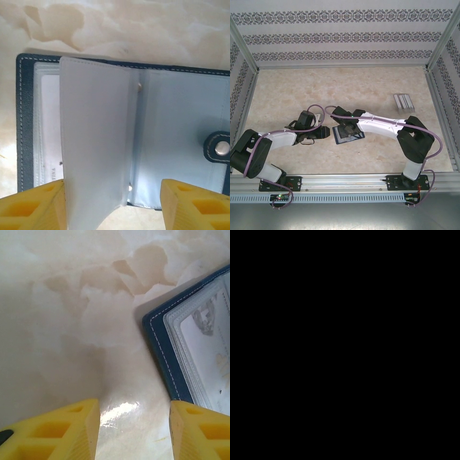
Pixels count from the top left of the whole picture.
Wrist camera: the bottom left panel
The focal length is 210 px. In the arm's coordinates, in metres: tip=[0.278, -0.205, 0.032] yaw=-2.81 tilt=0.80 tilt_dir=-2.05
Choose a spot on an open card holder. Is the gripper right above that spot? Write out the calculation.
Open card holder: at (217, 346)
Going straight down, the gripper lands at: (113, 400)
Offset right in the picture ≈ 0.072 m
Offset up in the picture ≈ 0.028 m
Picture right, in the arm's axes = (cos(yaw), sin(yaw)) = (cos(-2.81), sin(-2.81)) = (-0.946, -0.326)
Picture up, in the arm's axes = (-sin(yaw), cos(yaw)) = (0.326, -0.946)
Move = offset right × picture right + offset up × picture up = 0.072 × (-0.946, -0.326) + 0.028 × (0.326, -0.946) = (-0.059, -0.050) m
Target = tip + move = (0.278, -0.205) + (-0.059, -0.050) = (0.219, -0.255) m
Distance to move = √((-0.059)² + (-0.050)²) = 0.077 m
Lined up (within 0.02 m)? 0.077 ≥ 0.02, so no
